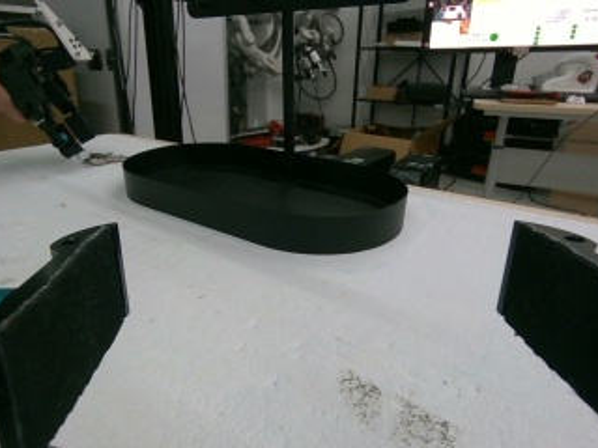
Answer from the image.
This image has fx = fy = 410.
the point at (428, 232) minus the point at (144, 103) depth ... -122 centimeters
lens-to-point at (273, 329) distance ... 22 centimeters
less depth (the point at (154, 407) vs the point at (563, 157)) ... the point at (154, 407)
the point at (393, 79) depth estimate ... 340 centimeters
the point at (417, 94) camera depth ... 293 centimeters
